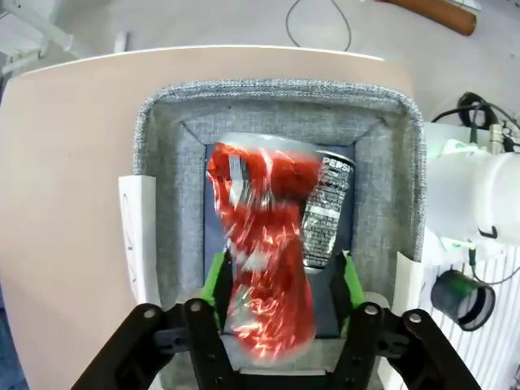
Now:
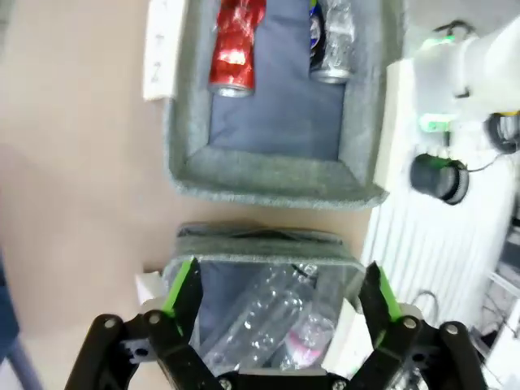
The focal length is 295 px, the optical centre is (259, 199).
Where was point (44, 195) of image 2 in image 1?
[57, 346]
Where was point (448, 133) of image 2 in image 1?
[473, 251]
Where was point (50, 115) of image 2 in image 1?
[49, 277]
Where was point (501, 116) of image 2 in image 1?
out of view
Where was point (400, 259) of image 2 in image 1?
hidden
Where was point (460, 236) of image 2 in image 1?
[485, 338]
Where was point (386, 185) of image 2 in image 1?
[386, 387]
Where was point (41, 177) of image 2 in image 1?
[52, 330]
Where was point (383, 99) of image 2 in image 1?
[392, 284]
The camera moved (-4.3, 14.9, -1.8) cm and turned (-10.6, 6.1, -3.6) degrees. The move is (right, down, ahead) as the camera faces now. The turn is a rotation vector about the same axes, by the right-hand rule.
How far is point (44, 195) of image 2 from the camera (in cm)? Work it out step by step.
In image 1: (57, 346)
Lens distortion: too large to triangulate
Depth by eye ≈ 35.4 cm
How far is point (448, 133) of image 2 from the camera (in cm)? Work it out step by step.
In image 1: (473, 251)
Lens distortion: too large to triangulate
Depth by eye ≈ 46.4 cm
